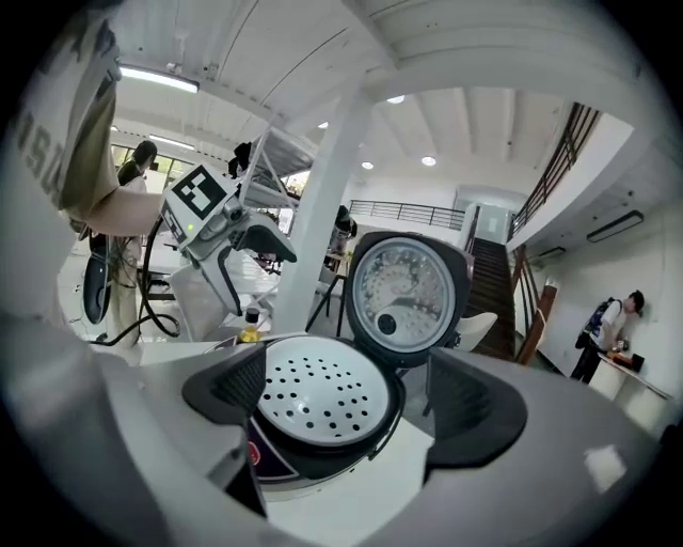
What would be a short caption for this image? Gripper facing an open cooker
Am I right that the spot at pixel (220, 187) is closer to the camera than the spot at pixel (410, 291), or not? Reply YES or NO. YES.
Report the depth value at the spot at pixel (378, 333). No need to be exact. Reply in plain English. Its depth is about 342 millimeters.
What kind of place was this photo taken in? It was taken in a bright, white-walled indoor workspace with a staircase and an upper level with railings.
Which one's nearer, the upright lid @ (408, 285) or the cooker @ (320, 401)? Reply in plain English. The cooker is the nearer one.
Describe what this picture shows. A fisheye view from a gripper shows an open cooker with a perforated white tray inside, while people and another handheld gripper with a black-and-white marker appear in the white room around it.
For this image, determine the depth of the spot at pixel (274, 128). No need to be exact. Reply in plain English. That's 870 millimeters.
